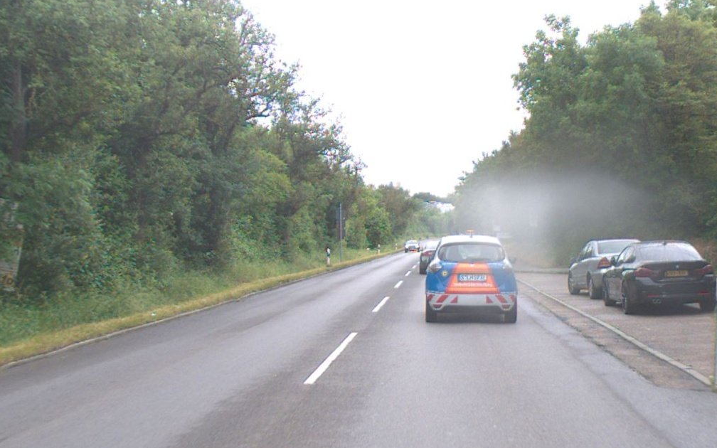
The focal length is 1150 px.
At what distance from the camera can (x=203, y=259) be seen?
43695 mm

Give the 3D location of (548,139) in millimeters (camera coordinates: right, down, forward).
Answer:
(9295, -3995, 55894)

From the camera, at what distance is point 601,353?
616 inches

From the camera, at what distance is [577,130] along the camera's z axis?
53805 millimetres

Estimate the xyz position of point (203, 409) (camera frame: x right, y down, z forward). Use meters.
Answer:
(-1.43, 1.64, 10.80)

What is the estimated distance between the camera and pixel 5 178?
22.7 m

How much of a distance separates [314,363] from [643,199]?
136ft

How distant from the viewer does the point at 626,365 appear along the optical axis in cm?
1404

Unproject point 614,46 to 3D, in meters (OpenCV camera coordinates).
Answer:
(11.61, -7.68, 51.41)

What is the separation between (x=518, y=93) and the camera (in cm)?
5971

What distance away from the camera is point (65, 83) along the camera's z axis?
24641mm

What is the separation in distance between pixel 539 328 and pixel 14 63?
11.8 metres

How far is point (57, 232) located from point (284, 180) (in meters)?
32.7

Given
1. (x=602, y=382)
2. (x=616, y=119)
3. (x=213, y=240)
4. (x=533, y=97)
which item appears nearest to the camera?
(x=602, y=382)

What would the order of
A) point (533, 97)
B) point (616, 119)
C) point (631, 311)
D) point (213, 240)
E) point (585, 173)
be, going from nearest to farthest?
point (631, 311), point (213, 240), point (616, 119), point (533, 97), point (585, 173)

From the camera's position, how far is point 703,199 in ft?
170

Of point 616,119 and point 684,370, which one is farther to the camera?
point 616,119

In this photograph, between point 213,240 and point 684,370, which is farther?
point 213,240

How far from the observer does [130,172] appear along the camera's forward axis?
3395 cm

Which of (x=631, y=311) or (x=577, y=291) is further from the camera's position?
(x=577, y=291)

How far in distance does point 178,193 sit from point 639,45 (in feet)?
82.0

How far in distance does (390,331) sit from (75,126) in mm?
8411

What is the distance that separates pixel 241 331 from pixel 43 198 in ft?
17.3
